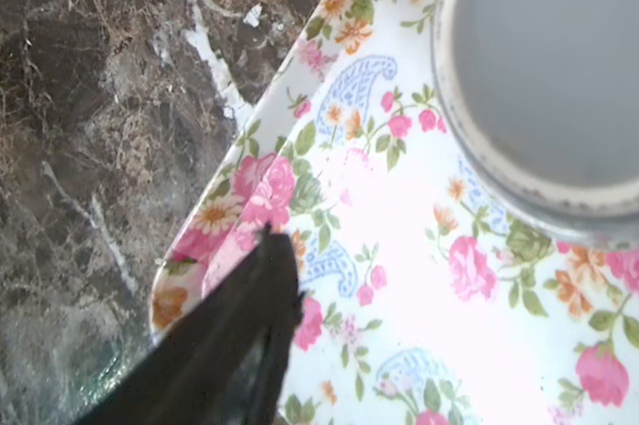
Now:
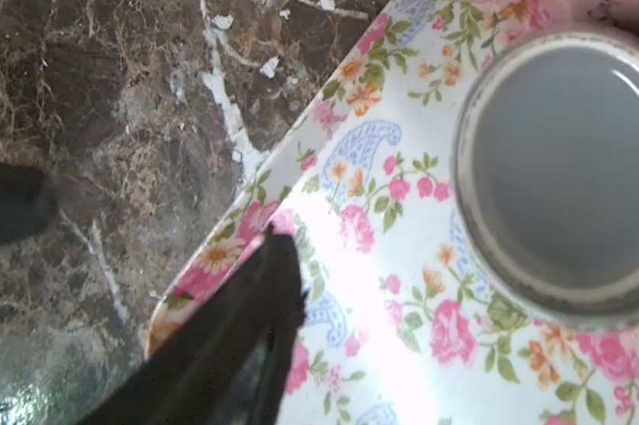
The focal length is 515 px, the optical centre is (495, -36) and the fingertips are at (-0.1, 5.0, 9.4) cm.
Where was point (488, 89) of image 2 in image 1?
out of view
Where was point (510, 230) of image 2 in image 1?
[511, 129]
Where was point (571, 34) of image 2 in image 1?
out of view
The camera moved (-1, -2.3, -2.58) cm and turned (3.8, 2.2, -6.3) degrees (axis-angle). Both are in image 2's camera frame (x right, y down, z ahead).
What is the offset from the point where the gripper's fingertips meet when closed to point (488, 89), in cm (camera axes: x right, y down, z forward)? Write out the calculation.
Same point in image 1: out of view, so can't triangulate
Depth ≈ 11.9 cm
Right of the camera ≈ -0.2 cm
Down from the camera ≈ 2.7 cm
Offset = (right, down, depth) − fingertips = (-0.2, 2.7, 11.9) − (-0.1, 5.0, 9.4) = (-0.1, -2.3, 2.5) cm
Between the fingers? no
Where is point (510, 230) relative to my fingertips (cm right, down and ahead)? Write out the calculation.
Same point in image 1: (511, 129)
Lens distortion: small, but non-square pixels can throw off triangulation
Depth ≈ 11.1 cm
Right of the camera ≈ 0.3 cm
Down from the camera ≈ 5.4 cm
Offset = (right, down, depth) − fingertips = (0.3, 5.4, 11.1) − (-0.1, 5.0, 9.4) = (0.4, 0.4, 1.7) cm
Between the fingers? maybe
